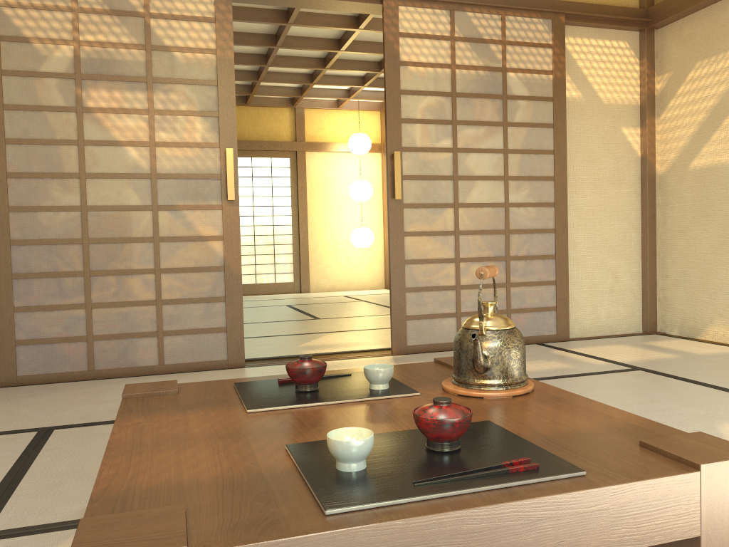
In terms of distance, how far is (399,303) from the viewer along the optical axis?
13.3 feet

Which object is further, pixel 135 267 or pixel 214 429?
pixel 135 267

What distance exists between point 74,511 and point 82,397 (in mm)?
1478

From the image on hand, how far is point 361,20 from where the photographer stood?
6.28 metres

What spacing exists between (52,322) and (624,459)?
3.25 metres

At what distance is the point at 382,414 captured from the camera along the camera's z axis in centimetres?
132

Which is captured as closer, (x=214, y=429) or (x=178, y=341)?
(x=214, y=429)

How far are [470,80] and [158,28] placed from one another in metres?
1.96

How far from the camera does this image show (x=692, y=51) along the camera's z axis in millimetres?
4329

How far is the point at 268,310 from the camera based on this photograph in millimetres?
7252

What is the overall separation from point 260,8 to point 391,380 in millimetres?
5424

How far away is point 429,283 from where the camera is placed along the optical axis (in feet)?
13.5

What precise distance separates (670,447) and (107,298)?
318 cm

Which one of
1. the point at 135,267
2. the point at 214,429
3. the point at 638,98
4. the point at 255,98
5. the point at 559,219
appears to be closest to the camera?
the point at 214,429

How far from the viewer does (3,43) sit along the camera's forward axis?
3.35 metres

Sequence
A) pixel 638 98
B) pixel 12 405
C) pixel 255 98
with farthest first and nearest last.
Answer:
pixel 255 98, pixel 638 98, pixel 12 405

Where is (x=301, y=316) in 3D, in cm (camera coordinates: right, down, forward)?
(-64, 44, 646)

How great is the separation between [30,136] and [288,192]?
6.53 meters

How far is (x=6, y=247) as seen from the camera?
3.38 metres

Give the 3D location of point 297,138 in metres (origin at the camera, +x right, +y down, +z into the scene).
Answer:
(-1.04, -2.10, 9.84)

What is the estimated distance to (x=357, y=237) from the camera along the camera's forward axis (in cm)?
954

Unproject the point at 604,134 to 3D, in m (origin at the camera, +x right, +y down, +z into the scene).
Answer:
(1.75, -1.01, 4.60)

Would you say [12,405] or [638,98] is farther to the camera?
[638,98]
